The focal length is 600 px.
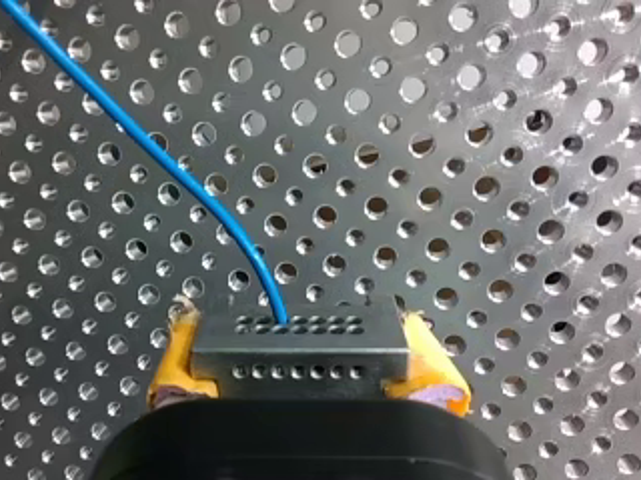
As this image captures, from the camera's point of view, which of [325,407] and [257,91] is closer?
[325,407]

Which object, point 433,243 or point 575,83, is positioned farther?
point 433,243

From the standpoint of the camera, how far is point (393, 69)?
8.62 inches

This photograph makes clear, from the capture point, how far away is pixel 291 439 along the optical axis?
0.085 metres

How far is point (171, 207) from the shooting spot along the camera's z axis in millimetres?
239

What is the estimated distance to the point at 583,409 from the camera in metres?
0.242

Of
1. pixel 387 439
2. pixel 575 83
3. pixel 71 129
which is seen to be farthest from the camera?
pixel 71 129

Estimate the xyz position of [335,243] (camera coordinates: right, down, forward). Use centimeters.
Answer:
(0.6, 0.1, 23.6)

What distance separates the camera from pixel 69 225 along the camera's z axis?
0.246m

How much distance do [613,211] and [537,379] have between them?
0.070m

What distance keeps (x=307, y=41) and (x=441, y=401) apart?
0.479 feet

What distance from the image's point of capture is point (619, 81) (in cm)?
21.3

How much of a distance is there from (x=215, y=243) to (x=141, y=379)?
7.2cm

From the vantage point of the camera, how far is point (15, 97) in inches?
9.32

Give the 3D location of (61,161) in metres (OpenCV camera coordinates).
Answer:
(-0.105, -0.032, 0.241)

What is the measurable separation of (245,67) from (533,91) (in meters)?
0.103

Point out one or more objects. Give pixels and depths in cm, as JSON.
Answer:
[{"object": "perforated table", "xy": [513, 201], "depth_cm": 22.6}, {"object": "dark connector", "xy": [303, 339], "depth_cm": 12.1}]

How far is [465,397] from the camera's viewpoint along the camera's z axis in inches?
4.83
